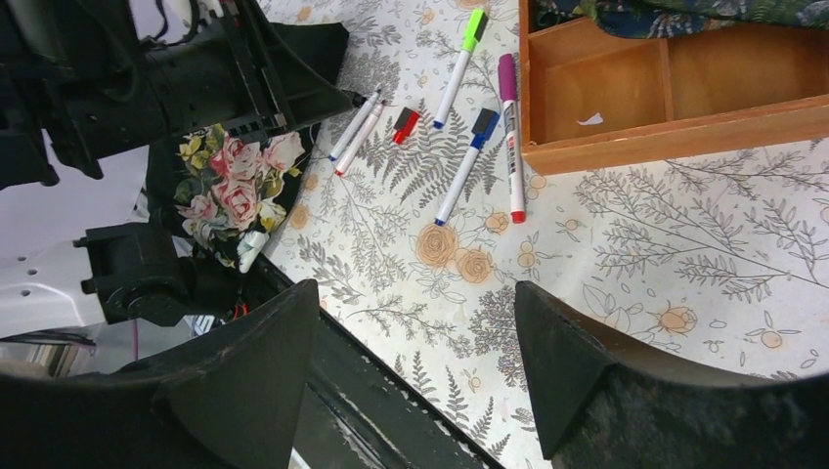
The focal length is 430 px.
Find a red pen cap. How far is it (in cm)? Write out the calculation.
Location: (404, 126)
Edge pixels: (396, 143), (412, 111)
Span in pixels = sqrt((412 - 396)^2 + (143 - 111)^2) = 36 px
True span ≈ 3.3 cm
Distance from the camera = focal length * true span / span in pixels = 430 * 3.3 / 36 = 39.4 cm
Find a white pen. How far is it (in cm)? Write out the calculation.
Location: (343, 163)
Edge pixels: (336, 174), (384, 100)
Span in pixels = sqrt((384 - 336)^2 + (174 - 100)^2) = 88 px
True span ≈ 8.8 cm
Distance from the camera = focal length * true span / span in pixels = 430 * 8.8 / 88 = 43.0 cm
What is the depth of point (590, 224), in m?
0.30
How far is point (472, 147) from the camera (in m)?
0.35
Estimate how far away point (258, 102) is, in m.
0.29
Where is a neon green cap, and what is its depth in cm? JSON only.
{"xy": [476, 24], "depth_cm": 36.5}
